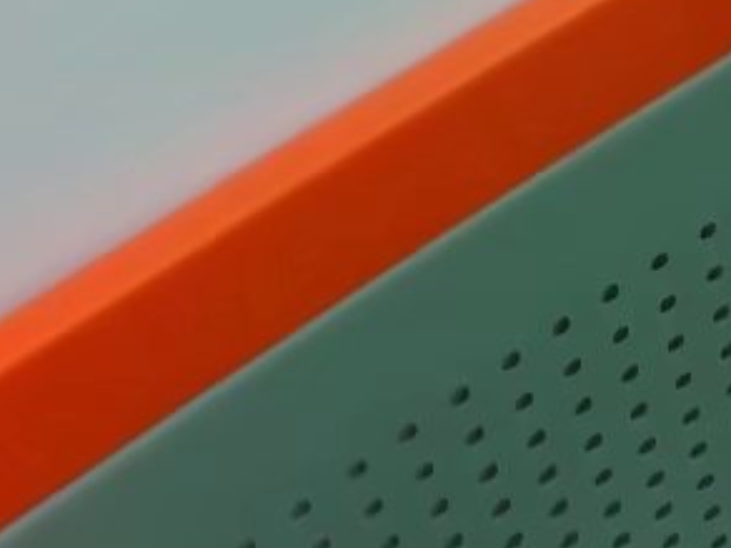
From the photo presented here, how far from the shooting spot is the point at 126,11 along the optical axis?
187mm

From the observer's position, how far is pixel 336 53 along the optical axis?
0.203 metres

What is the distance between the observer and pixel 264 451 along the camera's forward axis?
0.216 meters

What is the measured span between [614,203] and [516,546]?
0.068 m

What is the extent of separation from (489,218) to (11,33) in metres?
0.070

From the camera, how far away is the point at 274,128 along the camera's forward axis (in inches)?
7.97

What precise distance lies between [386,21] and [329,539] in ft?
0.262

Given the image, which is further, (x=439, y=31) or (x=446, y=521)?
(x=446, y=521)

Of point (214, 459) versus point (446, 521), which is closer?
point (214, 459)

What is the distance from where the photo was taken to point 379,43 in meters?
0.205

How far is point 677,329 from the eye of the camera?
250 millimetres

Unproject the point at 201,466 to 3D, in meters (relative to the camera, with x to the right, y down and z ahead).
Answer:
(-0.022, 0.026, 0.211)

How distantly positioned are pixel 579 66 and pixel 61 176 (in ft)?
0.232

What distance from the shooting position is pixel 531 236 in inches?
8.72

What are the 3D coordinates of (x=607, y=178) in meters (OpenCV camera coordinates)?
(0.036, -0.014, 0.223)

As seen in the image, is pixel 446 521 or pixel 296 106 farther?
pixel 446 521

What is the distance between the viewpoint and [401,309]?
0.216 metres

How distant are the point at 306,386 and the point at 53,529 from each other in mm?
38

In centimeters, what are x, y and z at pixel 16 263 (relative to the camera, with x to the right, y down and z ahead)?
(-4.3, -0.1, 19.5)

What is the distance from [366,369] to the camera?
0.218 meters
